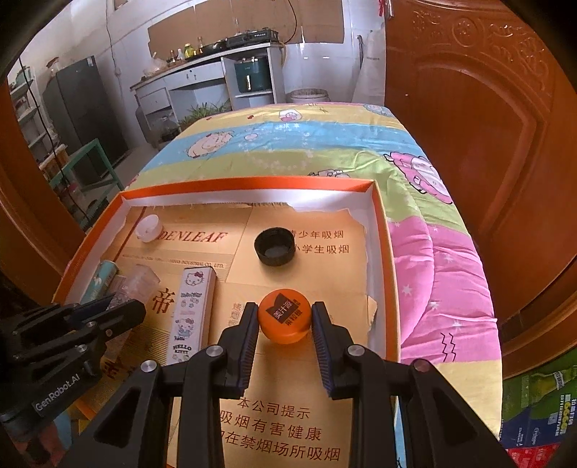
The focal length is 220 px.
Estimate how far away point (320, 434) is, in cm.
8.6
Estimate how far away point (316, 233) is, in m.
0.178
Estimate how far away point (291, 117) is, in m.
0.370
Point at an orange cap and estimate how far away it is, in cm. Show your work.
Pixel: (283, 317)
Edges: (284, 288), (284, 344)
Span in the image = 344 − 288 = 56 px
Real span ≈ 3.0 cm
Distance = focal length × real span / span in the image = 220 × 3.0 / 56 = 11.8 cm
